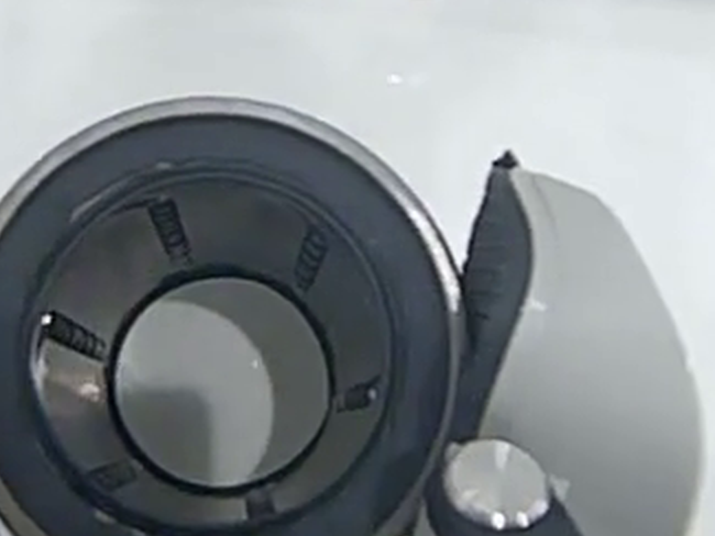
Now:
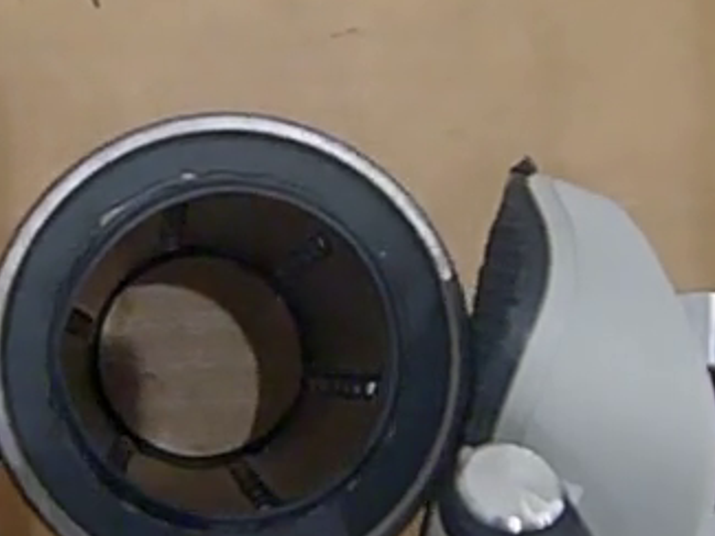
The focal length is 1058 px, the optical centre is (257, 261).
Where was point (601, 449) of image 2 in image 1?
moved
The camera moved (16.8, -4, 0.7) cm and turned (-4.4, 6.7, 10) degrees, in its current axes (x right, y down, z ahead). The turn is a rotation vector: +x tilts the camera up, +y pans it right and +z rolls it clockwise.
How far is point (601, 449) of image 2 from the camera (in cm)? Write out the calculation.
Match in image 1: it moved, so can't triangulate
Estimated depth ≈ 9.9 cm
